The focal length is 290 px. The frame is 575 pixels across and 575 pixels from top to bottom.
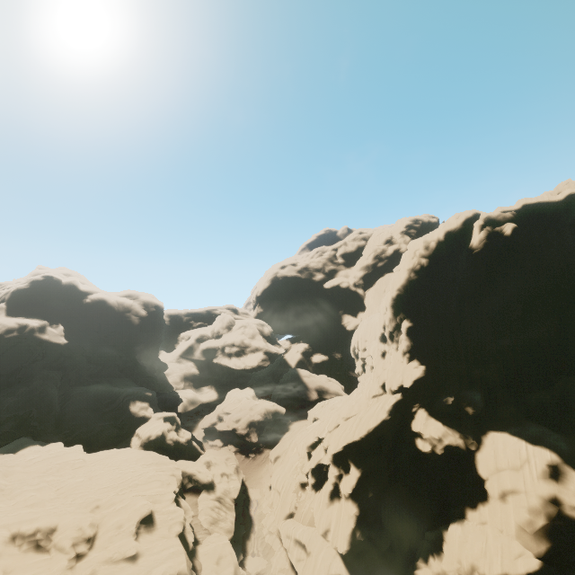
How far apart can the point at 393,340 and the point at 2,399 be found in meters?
59.8

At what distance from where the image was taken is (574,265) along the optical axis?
31.6 m

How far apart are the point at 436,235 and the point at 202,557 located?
45392 mm

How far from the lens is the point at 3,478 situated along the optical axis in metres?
31.0

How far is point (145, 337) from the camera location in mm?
71188

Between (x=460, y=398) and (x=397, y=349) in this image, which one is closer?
(x=460, y=398)

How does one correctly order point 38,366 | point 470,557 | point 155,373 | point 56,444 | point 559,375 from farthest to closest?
point 155,373 > point 38,366 > point 56,444 > point 559,375 > point 470,557

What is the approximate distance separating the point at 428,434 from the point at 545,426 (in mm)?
11086

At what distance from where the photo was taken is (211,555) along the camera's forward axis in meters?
31.5

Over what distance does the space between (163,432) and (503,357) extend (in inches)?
1997

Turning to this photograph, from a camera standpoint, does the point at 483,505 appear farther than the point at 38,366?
No

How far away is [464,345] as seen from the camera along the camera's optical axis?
3628cm

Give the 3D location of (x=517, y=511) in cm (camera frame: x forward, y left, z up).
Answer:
(2389, -1915, -1863)

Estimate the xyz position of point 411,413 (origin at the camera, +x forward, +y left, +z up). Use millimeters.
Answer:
(33750, -14502, -14818)

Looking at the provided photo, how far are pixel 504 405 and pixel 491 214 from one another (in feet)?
71.1

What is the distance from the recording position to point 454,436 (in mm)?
29859

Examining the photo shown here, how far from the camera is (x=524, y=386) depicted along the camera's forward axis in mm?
32688

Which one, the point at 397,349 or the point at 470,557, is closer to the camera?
the point at 470,557

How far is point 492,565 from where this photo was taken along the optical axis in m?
22.6

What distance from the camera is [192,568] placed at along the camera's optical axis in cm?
2923

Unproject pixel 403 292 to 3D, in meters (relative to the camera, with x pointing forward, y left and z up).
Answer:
(37.47, -15.16, -0.64)

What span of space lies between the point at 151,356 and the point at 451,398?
6717cm

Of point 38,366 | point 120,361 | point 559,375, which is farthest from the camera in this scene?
point 120,361
